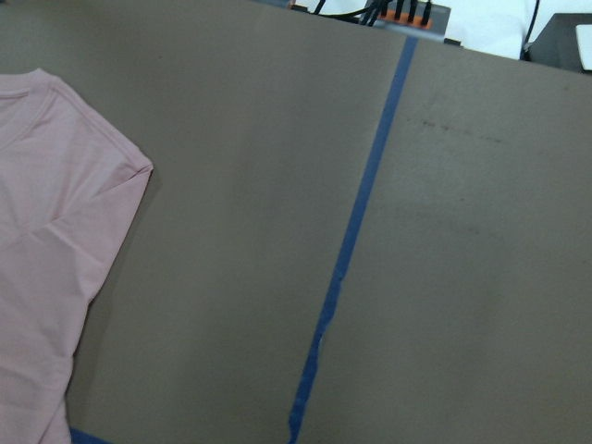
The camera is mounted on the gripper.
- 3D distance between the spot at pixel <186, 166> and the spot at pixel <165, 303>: 12 centimetres
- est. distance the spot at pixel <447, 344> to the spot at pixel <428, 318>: 2 centimetres
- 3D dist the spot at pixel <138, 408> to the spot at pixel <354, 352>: 17 centimetres
